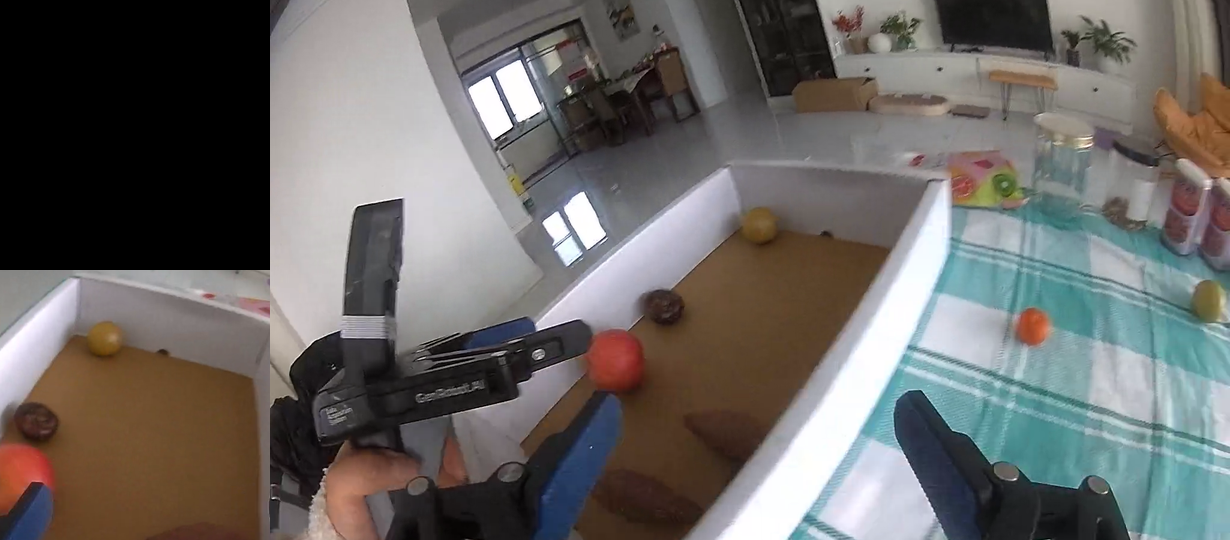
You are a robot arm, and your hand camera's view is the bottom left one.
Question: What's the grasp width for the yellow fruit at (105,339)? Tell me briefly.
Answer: The yellow fruit at (105,339) is roughly 50 mm across.

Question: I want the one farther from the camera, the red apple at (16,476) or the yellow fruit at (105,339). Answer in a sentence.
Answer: Seen from the camera, of the red apple at (16,476) and the yellow fruit at (105,339) the further one is the yellow fruit.

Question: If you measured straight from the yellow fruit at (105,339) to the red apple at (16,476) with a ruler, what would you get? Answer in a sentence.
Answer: The distance of the yellow fruit at (105,339) from the red apple at (16,476) is about 235 mm.

